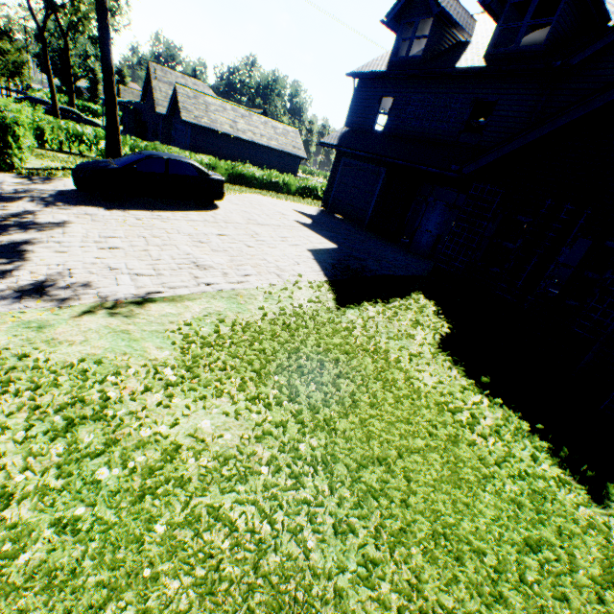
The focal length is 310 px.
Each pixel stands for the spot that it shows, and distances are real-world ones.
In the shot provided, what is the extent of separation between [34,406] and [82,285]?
293 centimetres

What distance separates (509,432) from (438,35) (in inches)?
647

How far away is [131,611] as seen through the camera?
219 centimetres

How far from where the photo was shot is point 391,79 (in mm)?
14477

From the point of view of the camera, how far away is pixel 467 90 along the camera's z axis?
1175cm

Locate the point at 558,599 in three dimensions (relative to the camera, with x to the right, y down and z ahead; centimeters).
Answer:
(223, 258, 271)

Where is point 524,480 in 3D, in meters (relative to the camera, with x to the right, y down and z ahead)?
(2.74, 2.18, 3.87)

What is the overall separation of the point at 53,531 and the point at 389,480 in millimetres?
3084

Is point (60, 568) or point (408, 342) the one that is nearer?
point (60, 568)

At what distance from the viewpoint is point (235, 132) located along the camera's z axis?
990 inches

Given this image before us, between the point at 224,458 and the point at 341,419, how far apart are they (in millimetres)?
1568

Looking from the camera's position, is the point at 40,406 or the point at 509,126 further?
the point at 509,126

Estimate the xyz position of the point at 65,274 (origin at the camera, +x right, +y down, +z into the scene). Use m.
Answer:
(-4.53, -0.60, 5.77)

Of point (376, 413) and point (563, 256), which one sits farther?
point (563, 256)

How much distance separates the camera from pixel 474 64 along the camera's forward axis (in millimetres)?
11383

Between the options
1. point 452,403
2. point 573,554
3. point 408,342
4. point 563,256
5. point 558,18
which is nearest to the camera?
point 573,554

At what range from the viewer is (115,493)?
2746 mm

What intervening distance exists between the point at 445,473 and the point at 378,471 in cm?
89

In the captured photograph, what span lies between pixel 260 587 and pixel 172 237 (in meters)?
8.08

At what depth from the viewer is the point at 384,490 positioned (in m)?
3.30

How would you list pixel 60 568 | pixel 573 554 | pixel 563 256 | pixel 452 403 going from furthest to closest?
pixel 563 256, pixel 452 403, pixel 573 554, pixel 60 568

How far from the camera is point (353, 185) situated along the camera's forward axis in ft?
55.1

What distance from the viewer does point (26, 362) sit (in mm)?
3949
